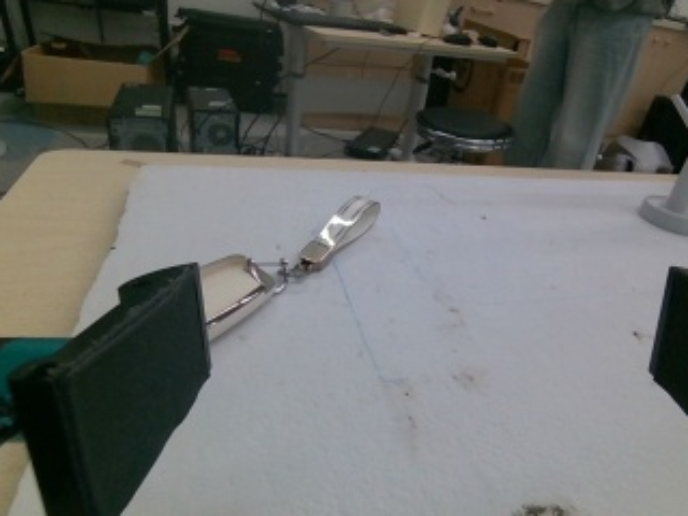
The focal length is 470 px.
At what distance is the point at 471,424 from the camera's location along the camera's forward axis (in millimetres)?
200

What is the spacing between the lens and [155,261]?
0.916ft

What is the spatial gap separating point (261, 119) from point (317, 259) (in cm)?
234.3

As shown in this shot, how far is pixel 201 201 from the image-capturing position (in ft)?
1.156

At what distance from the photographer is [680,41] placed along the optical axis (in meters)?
2.265

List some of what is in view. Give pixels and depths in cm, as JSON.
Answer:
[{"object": "silver key fob", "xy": [252, 291], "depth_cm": 24.6}]

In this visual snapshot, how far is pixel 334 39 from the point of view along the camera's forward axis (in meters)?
1.406

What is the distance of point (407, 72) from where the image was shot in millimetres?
2393

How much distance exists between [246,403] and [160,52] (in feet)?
8.526

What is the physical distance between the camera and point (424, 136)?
1.354 metres

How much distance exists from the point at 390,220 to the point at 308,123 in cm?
224.3

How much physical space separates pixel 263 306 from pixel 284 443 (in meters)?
0.087

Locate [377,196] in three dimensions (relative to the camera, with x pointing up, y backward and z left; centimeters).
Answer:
(5.3, -40.0, -2.9)

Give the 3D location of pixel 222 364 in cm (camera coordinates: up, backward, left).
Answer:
(-4.8, -21.5, 5.4)

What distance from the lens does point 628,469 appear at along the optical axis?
7.34 inches

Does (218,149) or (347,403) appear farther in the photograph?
(218,149)

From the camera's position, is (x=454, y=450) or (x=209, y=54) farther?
(x=209, y=54)

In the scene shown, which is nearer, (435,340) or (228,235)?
(435,340)
